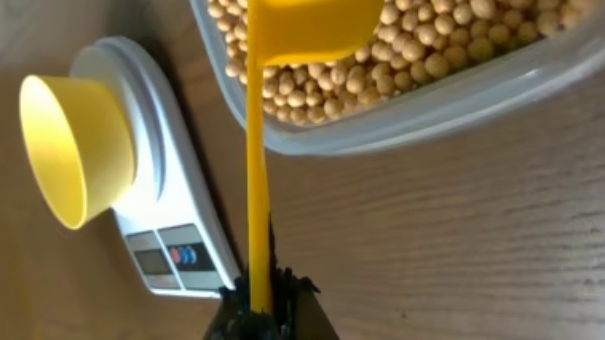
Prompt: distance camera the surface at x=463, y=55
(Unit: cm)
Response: 15.8

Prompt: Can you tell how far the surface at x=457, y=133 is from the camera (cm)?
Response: 22.5

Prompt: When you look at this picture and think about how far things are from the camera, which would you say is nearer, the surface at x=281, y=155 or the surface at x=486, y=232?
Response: surface at x=486, y=232

